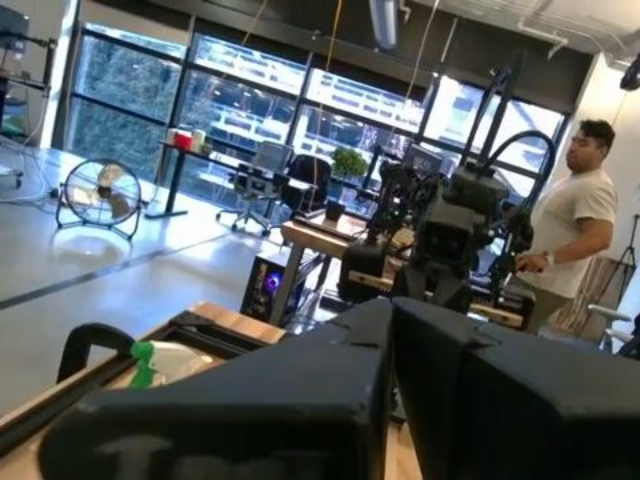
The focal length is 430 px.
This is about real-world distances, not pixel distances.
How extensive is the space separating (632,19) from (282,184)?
365.7 cm

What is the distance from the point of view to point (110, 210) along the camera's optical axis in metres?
3.984

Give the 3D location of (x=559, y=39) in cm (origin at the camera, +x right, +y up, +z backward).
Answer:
(253.2, 212.3, -436.6)

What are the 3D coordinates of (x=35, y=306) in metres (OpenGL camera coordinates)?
(-1.553, -0.363, -2.462)

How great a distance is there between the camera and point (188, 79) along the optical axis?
5.246 metres

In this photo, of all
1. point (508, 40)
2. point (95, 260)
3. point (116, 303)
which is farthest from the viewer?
point (508, 40)

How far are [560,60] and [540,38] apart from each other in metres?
0.392

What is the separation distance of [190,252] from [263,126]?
1892mm

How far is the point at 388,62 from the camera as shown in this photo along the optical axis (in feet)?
16.237

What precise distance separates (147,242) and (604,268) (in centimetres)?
476.4

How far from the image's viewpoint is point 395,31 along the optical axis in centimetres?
489.6

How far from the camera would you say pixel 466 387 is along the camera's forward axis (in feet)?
0.195

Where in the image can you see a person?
(578, 212)

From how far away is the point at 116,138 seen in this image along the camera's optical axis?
5382mm

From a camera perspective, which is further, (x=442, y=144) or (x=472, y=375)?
(x=442, y=144)

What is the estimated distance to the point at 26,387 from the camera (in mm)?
1829

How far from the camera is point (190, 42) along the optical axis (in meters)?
5.235

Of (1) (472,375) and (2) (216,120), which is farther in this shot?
(2) (216,120)
